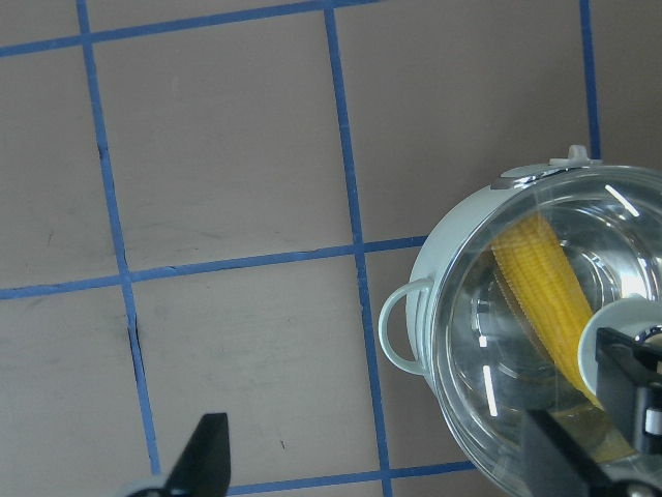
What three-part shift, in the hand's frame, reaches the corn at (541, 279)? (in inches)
6.1 inches right, 0.4 inches up and 8.9 inches forward
